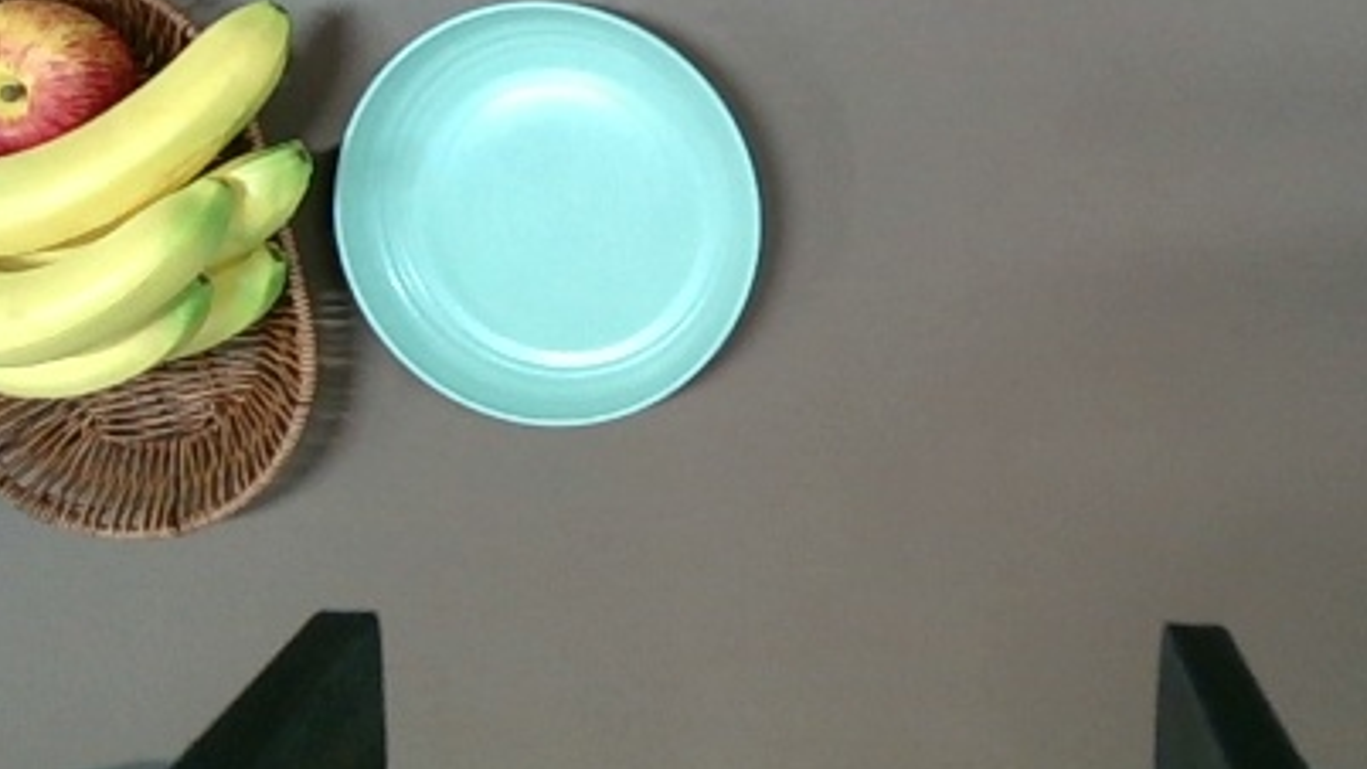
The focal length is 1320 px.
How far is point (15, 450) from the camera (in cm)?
63.3
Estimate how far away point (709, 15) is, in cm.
60.8
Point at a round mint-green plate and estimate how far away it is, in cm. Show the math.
Location: (545, 175)
Endpoints: (334, 212), (760, 212)
Size in pixels = 760 - 334 = 426 px
Physical size: about 19.7 cm
Distance = focal length * physical size / size in pixels = 1320 * 19.7 / 426 = 61.0 cm
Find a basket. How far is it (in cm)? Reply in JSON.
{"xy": [175, 447], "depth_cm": 64.6}
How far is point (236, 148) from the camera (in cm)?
59.5
